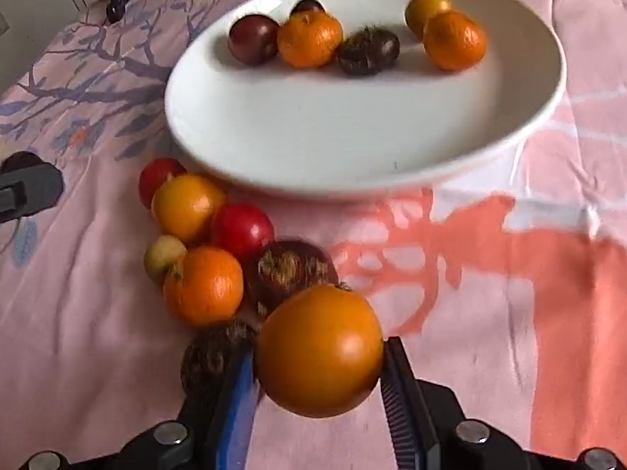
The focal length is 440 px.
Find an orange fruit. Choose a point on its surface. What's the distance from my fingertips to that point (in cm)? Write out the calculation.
Where the fingertips would meet: at (326, 361), depth ≈ 12.9 cm
Orange fruit: at (319, 350), depth ≈ 10.4 cm
Ahead = object depth - fingertip depth = 10.4 - 12.9 = -2.5 cm
Right of the fingertips ≈ -0.2 cm
Down from the fingertips ≈ -1.0 cm
Total distance = √(ahead² + right² + down²) = √((-2.5)² + (-0.2)² + (-1.0)²) = 2.7 cm
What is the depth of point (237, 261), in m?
0.19
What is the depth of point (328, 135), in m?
0.25
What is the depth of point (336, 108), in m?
0.26
